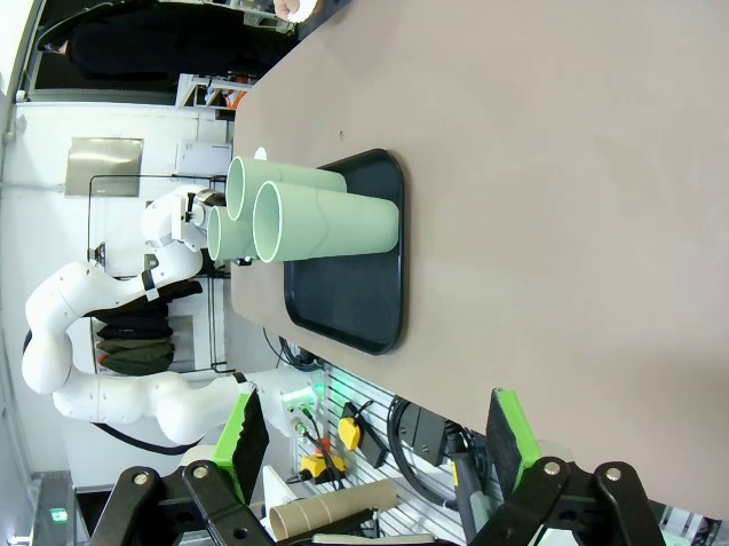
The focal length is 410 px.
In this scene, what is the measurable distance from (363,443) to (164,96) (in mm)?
4177

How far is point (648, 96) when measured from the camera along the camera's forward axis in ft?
0.800

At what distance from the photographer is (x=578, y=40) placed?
286 mm

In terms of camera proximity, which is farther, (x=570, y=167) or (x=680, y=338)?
(x=570, y=167)

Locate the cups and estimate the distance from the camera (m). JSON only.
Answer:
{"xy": [324, 223], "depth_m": 0.426}

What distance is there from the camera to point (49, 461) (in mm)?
3205

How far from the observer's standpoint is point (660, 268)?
0.248 metres

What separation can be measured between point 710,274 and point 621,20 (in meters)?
0.213

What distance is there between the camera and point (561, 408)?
319 millimetres

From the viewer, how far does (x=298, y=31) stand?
2761 millimetres

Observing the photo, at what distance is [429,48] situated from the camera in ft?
1.447

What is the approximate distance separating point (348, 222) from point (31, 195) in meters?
4.113

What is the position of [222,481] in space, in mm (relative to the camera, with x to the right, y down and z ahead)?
(-36, 52, 91)

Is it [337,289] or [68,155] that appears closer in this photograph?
[337,289]

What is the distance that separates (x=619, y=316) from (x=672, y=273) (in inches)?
2.19

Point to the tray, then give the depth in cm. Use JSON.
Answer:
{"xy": [353, 313], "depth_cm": 59.2}

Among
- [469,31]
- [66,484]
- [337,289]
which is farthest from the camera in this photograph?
[66,484]

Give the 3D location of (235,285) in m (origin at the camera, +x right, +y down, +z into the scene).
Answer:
(-0.348, 0.033, 1.080)

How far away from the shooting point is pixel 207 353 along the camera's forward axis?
4238mm
